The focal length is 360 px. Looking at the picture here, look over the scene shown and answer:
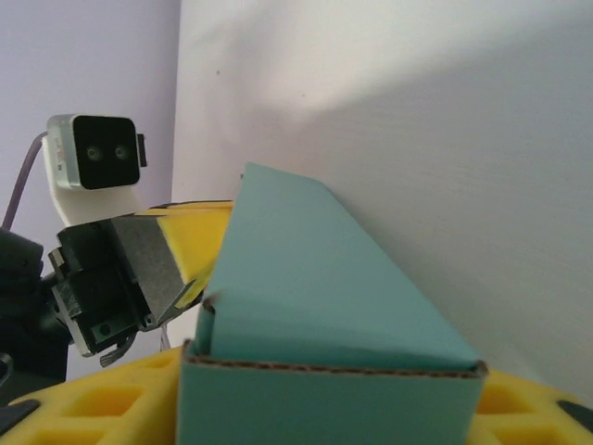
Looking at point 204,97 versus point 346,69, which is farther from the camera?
point 204,97

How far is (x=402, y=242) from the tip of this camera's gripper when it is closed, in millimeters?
63

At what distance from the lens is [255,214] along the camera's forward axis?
10.7 centimetres

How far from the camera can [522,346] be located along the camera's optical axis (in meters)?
0.096

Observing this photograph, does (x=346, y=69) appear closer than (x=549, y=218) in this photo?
No

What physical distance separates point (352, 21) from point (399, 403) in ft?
0.519

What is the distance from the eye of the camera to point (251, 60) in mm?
272

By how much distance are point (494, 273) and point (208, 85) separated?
14.21 inches

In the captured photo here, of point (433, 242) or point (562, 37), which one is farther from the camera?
point (433, 242)

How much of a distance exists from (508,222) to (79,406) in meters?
0.108

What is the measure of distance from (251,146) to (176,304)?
0.481 feet

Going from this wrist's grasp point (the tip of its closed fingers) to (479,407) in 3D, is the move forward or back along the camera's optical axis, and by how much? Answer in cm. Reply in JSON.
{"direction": "back", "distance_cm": 2.1}

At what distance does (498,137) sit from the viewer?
10.2 centimetres

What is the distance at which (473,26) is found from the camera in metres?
0.108

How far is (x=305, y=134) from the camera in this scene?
20.0 cm

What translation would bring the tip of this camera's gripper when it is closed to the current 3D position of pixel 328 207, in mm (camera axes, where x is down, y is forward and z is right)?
(-41, 39, 10)

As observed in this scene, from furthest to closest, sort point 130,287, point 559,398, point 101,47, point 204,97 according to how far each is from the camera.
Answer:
point 101,47 → point 204,97 → point 130,287 → point 559,398

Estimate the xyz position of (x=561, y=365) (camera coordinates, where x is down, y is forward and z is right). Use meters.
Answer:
(0.035, 0.088, 0.065)

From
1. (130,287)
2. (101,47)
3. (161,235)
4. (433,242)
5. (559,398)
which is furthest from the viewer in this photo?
(101,47)

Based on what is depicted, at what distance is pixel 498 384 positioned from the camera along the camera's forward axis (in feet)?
0.232

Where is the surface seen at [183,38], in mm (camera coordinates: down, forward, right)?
(-260, 508, -162)

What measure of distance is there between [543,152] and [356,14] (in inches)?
4.18

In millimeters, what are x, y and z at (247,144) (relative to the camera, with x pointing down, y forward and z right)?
(-60, 280, -39)

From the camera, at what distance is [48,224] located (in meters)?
0.589

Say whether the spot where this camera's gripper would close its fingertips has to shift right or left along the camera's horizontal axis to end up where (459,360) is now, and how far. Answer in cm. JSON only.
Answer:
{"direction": "right", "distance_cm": 2.3}

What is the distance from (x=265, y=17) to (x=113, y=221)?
171 mm

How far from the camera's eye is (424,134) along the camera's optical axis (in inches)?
4.92
